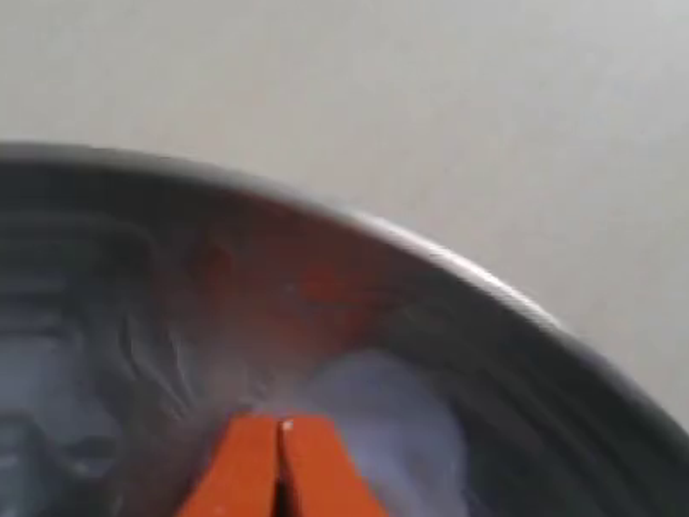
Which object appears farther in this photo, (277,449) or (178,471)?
(178,471)

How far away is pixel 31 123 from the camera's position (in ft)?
0.415

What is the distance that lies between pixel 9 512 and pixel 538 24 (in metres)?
0.117

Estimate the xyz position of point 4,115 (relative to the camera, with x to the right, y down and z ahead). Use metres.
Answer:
(-0.052, -0.022, 0.125)

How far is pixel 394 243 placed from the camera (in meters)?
0.132

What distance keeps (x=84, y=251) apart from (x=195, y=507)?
4.8cm

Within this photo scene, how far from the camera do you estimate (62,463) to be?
0.120 metres

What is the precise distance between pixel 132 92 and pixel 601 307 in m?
0.086

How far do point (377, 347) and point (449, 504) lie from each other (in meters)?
0.027

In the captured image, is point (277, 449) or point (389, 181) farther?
point (389, 181)

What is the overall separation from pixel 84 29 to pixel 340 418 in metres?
0.074

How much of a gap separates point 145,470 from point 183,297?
0.026 meters

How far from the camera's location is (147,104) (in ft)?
0.432

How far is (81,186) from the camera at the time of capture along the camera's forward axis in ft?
0.383

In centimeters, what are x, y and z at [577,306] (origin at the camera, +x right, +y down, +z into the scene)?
(3.9, 0.8, 14.6)

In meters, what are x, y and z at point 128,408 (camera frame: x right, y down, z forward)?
(-0.032, 0.022, 0.124)

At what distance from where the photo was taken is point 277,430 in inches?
4.32

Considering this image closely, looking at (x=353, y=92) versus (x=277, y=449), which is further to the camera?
(x=353, y=92)

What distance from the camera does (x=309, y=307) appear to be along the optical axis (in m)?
0.131

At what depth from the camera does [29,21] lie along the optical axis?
0.421 feet

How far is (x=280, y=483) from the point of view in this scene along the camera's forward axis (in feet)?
0.328
